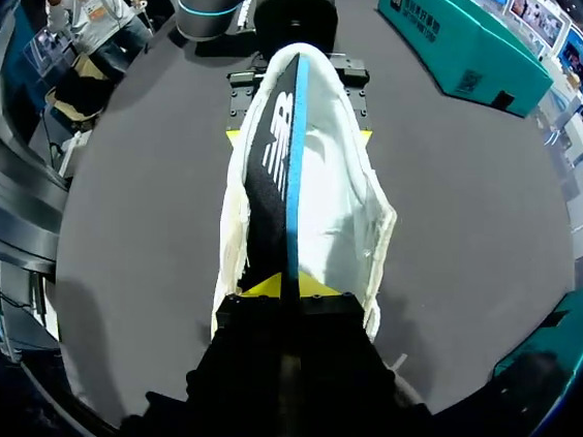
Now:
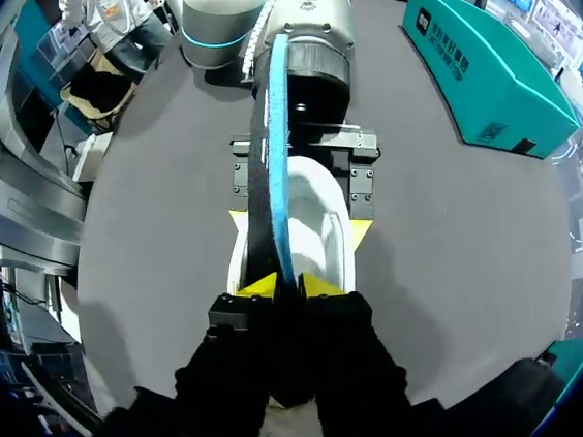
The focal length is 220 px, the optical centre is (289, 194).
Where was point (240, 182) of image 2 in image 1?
[237, 106]
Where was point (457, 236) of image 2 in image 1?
[454, 168]
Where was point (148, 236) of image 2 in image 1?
[135, 192]
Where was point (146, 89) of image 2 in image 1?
[135, 69]
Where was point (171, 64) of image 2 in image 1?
[160, 47]
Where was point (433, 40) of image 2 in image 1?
[407, 13]
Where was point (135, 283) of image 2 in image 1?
[119, 246]
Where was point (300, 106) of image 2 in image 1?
[295, 22]
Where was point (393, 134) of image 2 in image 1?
[377, 85]
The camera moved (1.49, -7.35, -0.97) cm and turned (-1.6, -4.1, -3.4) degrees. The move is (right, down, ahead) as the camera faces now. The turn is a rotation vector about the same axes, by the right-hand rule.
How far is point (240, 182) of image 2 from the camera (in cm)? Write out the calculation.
In image 1: (237, 106)
Lens distortion: too large to triangulate
Depth by eye ~ 19.0 cm
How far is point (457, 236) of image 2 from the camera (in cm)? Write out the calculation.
In image 1: (454, 168)
Lens distortion: too large to triangulate
Depth by eye ~ 20.2 cm
